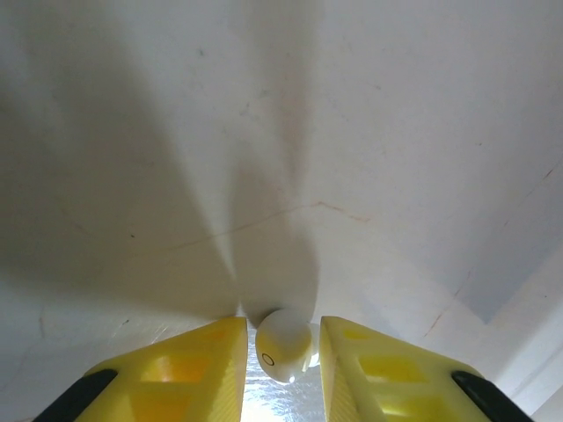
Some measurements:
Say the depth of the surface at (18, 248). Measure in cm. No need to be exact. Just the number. 6
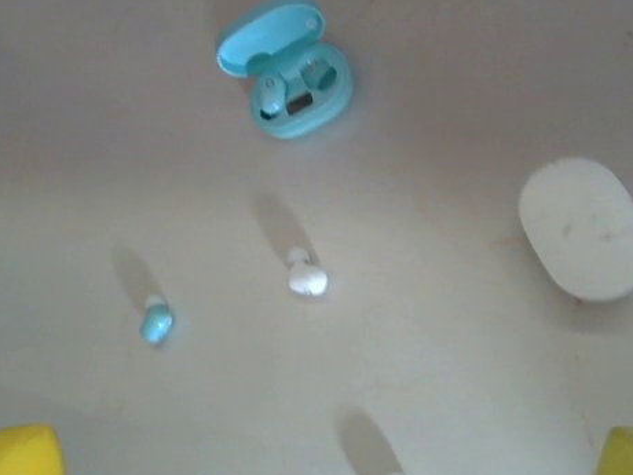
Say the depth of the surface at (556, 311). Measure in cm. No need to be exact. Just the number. 23
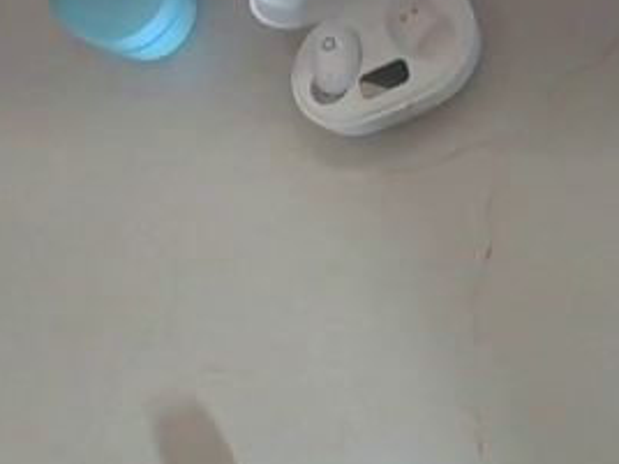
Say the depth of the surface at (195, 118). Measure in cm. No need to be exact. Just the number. 34
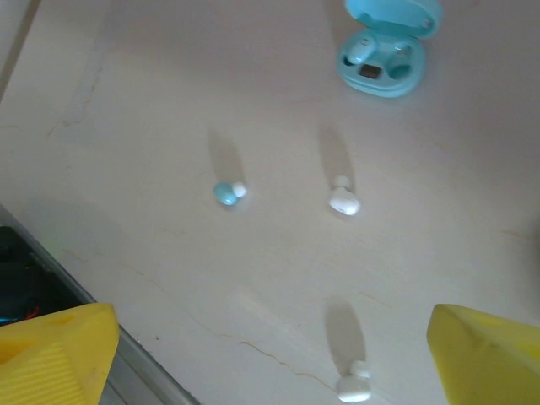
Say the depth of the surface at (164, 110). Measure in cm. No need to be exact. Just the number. 33
